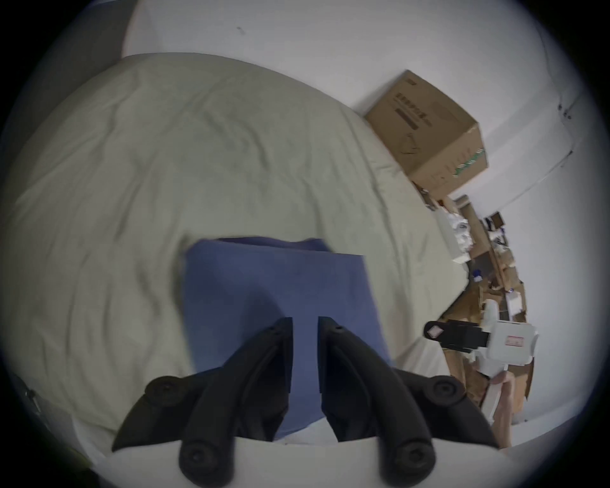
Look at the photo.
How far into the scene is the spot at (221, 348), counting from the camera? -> 13.4 cm
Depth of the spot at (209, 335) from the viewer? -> 13.5 cm
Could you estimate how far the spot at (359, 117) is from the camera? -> 87.8 cm
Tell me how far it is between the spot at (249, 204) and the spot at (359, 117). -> 104.0 cm
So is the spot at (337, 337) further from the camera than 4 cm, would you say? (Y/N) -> Y
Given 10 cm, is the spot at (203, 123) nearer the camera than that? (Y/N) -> N
